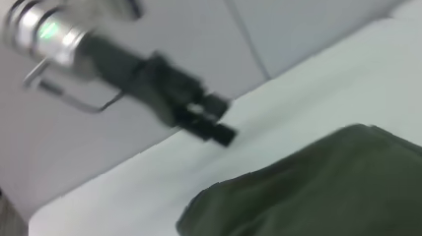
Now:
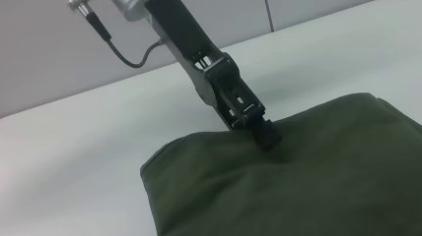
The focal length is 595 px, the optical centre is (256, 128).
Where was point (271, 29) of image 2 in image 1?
[266, 77]
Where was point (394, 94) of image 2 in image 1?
[385, 118]
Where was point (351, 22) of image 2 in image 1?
[337, 56]
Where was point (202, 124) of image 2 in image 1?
[222, 177]
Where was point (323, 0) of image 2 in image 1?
[309, 41]
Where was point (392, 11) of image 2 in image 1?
[373, 39]
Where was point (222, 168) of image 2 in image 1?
[247, 214]
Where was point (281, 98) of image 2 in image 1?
[287, 140]
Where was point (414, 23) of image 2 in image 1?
[393, 47]
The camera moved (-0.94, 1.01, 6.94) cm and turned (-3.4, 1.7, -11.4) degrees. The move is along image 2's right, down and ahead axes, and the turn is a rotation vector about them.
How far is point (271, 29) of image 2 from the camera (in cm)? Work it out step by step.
In image 1: (266, 77)
Lens distortion: small
Without the rotation = (266, 77) rotated by (3.4, -1.7, 11.4) degrees = (262, 43)
Disparity in y = 43 - 29 = 14 px
Pixels from centre = 43 - 128 = -85 px
Depth = (focal length * move down - pixels from centre * move ahead) / disparity = (595 * 1.01 - (-85) * 6.94) / 14 = (600.95 - (-589.9)) / 14 = 1190.85 / 14 = 85.1 cm
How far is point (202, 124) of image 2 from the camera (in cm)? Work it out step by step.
In image 1: (222, 177)
Lens distortion: small
Without the rotation = (222, 177) rotated by (3.4, -1.7, 11.4) degrees = (199, 132)
Disparity in y = 132 - 124 = 8 px, too small to triangulate
Depth by eye: about 62.1 cm
